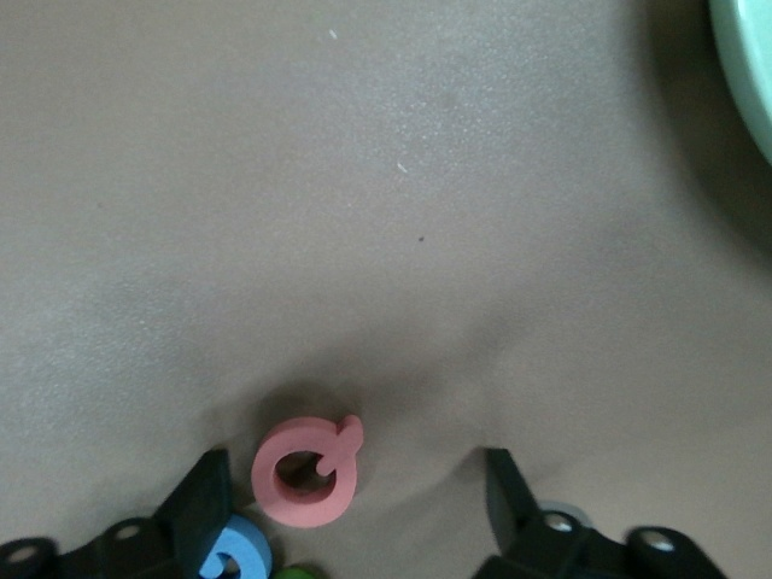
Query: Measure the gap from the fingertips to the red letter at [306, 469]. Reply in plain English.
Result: It's 2.2 cm.
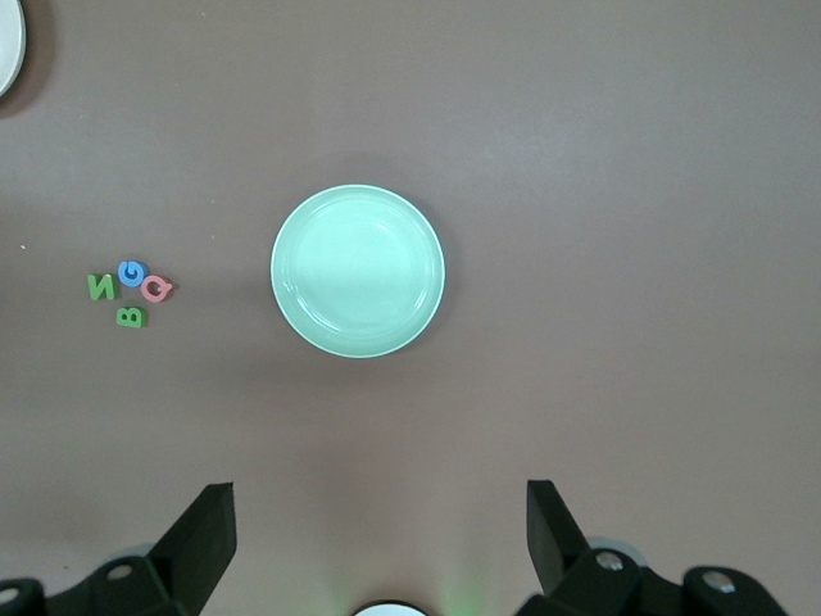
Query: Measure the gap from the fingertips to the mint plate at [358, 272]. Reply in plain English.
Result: It's 43.6 cm.
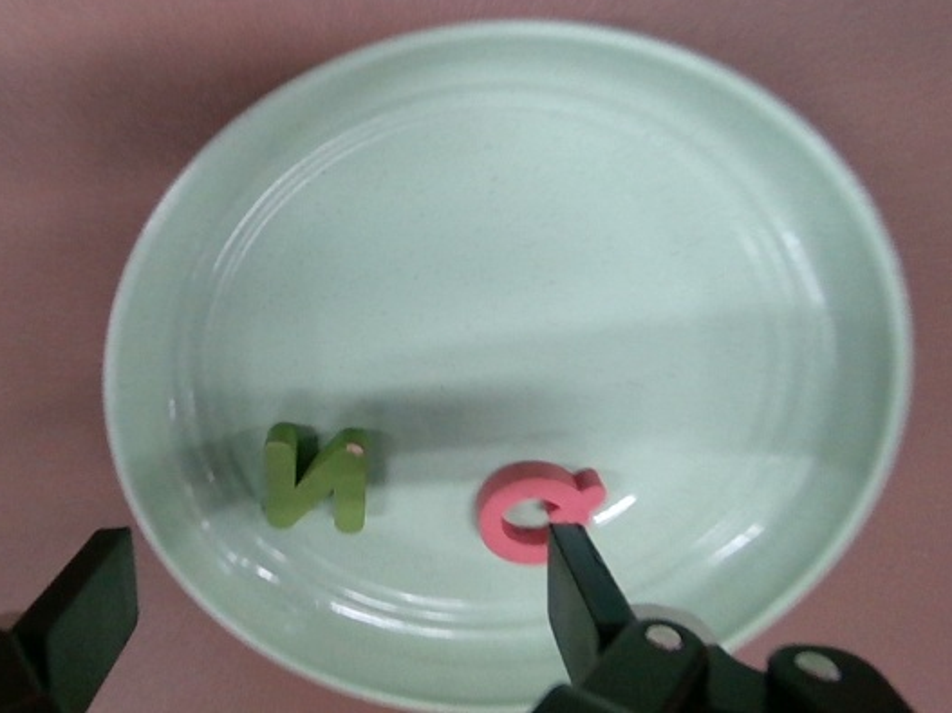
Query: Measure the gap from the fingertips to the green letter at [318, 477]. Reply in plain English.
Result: It's 3.4 cm.
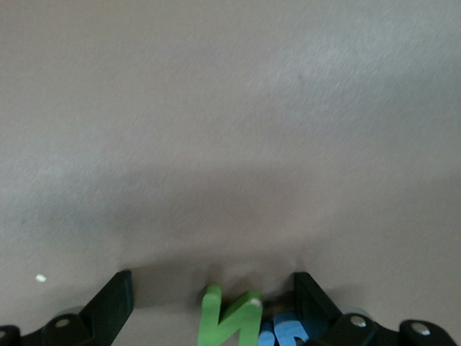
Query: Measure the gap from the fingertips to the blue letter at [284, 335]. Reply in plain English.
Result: It's 5.0 cm.
